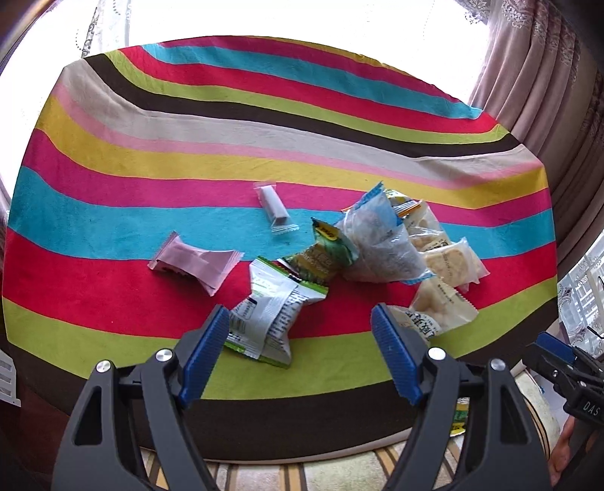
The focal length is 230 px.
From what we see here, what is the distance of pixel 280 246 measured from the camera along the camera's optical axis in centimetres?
20.7

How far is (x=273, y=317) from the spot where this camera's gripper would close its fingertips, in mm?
19

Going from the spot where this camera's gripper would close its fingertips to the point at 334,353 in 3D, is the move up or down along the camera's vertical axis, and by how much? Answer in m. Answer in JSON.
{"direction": "down", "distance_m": 0.042}

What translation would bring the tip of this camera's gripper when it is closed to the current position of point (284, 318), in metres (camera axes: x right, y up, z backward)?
(-0.010, -0.008, -0.009)

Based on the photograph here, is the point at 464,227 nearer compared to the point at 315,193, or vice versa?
the point at 315,193

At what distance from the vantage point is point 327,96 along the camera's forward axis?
0.39 meters

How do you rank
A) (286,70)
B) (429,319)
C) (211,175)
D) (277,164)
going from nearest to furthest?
(429,319) → (211,175) → (277,164) → (286,70)

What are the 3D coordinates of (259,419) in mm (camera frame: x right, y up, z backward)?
(-27, -110, -119)

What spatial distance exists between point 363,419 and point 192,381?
12.6cm

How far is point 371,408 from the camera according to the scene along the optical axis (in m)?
0.13

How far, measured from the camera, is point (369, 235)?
0.17m

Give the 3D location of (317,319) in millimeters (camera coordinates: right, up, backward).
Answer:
(12, -54, -172)

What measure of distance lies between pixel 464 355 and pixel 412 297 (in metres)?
0.08

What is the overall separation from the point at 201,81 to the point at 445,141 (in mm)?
509

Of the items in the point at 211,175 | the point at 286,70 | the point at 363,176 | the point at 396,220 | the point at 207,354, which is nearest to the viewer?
the point at 207,354

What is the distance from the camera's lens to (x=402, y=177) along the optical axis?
0.34 metres

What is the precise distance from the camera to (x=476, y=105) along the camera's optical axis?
1.373 feet

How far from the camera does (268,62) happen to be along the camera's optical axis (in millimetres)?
355

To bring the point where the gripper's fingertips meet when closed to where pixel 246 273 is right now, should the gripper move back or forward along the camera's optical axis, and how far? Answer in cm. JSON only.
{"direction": "forward", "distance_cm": 5.4}

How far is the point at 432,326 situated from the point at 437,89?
0.62 meters

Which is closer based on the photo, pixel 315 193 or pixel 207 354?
pixel 207 354

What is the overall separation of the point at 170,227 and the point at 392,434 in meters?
0.26

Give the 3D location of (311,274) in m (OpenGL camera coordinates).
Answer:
(0.008, -0.019, -0.173)

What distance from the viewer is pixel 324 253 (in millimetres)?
173

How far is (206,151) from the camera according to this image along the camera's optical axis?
261 millimetres

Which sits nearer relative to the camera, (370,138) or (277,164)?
(277,164)

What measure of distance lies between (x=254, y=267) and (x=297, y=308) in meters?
0.04
